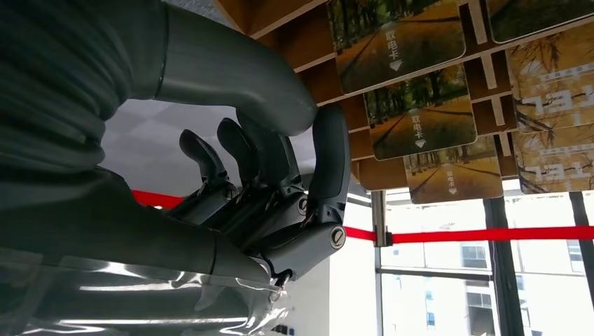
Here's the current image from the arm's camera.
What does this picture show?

A dark robotic hand is near a brown slotted rack holding cards with pictures of tree-lined roads, with a red barrier strap and bright windows behind.

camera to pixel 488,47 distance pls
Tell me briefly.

The depth is 12.6 cm.

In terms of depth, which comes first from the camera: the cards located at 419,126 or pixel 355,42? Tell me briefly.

Pixel 355,42, I think.

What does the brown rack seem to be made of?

It seems to be made of wood.

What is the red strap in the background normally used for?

Blocking off an area

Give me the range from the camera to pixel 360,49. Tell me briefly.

The depth is 13.7 cm.

